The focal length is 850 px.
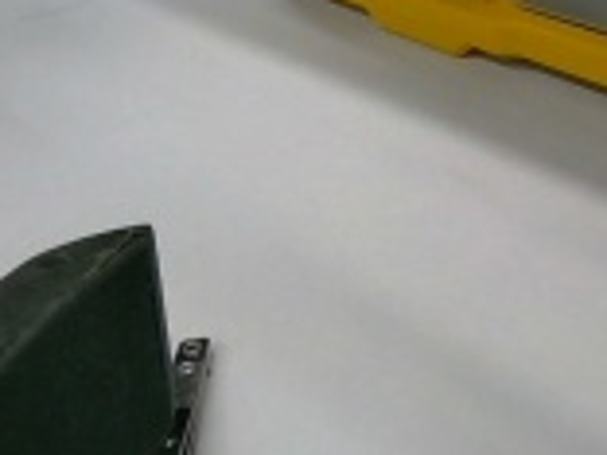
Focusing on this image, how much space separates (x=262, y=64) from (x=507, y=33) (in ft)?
0.38

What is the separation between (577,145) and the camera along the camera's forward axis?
286mm

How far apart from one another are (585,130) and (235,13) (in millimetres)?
206

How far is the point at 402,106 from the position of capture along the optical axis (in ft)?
1.09

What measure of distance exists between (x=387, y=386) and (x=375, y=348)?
1.5 cm

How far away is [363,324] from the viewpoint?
24.8cm

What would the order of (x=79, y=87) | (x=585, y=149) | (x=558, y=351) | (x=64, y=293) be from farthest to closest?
(x=79, y=87) > (x=585, y=149) > (x=558, y=351) > (x=64, y=293)

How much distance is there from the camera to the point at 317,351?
0.803ft

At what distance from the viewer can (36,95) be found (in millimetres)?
407

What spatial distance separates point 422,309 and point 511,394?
4.2 cm

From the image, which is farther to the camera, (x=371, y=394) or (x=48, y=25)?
(x=48, y=25)

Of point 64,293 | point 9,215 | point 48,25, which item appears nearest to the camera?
point 64,293

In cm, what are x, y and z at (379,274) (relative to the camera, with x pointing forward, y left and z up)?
(26.3, -2.4, -1.4)

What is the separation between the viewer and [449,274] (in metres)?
0.26

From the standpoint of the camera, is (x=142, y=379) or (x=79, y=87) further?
(x=79, y=87)

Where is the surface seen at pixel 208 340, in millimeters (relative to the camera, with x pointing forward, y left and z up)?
(255, 25, -32)

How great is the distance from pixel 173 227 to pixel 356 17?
151 mm

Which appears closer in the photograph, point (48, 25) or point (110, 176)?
point (110, 176)

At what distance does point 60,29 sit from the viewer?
460 millimetres

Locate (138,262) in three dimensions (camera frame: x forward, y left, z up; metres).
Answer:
(0.092, 0.016, -0.003)

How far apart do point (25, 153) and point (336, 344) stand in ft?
0.60

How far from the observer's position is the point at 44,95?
0.41 meters

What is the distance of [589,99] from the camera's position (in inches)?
12.05
